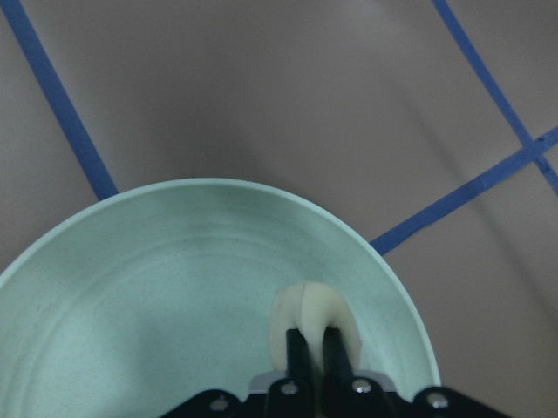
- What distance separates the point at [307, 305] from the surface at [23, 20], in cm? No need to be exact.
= 21
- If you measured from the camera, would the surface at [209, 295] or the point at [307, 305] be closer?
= point at [307, 305]
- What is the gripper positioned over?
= a pale green round plate or dish
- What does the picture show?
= A black gripper is at a pale, cream-coloured object over a large pale green round dish, on a greyish surface marked with blue lines.
